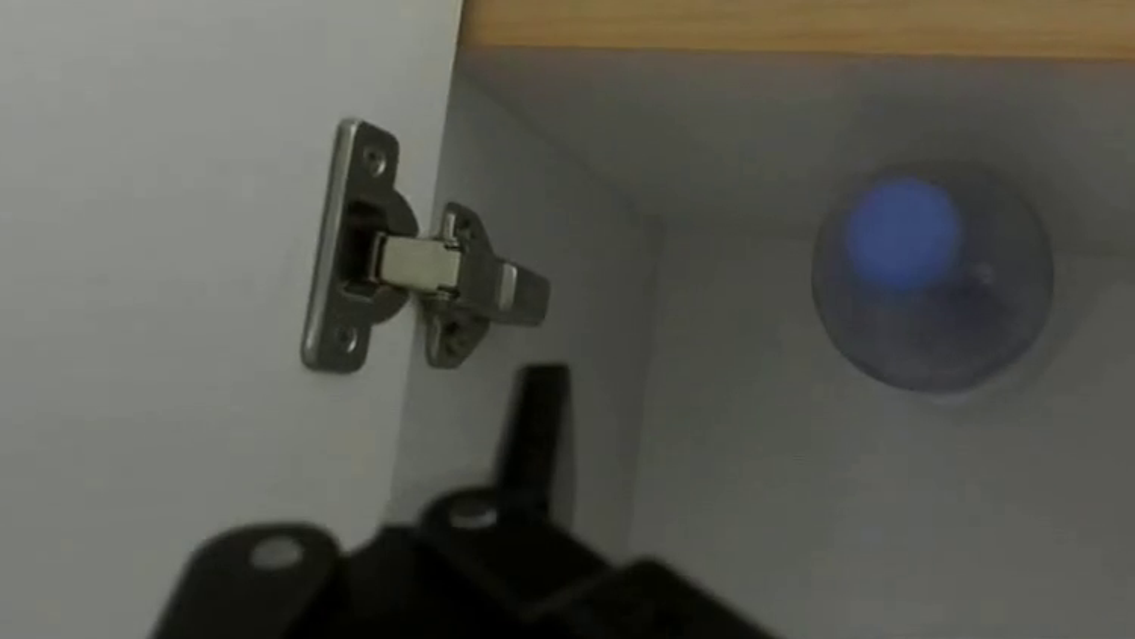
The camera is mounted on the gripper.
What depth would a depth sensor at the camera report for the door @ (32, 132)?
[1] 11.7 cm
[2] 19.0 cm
[2] 19.0 cm
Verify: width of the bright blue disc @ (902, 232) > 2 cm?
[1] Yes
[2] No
[1] Yes
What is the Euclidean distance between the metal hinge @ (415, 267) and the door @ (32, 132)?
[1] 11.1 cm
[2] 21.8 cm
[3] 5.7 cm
[1] 11.1 cm
